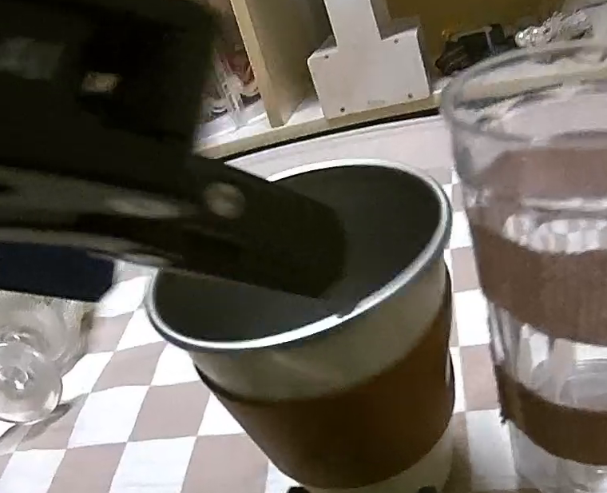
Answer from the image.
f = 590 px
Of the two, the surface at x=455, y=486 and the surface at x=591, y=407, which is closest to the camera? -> The surface at x=591, y=407 is closer.
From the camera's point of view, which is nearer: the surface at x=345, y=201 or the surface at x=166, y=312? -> The surface at x=166, y=312, it seems.
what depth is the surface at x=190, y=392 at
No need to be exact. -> The surface at x=190, y=392 sits about 283 millimeters away.
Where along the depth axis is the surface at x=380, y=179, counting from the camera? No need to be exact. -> Looks like 176 millimeters.
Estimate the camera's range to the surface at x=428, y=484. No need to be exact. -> Close to 176 millimeters.
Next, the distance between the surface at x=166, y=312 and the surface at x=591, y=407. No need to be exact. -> The distance is about 114 millimeters.
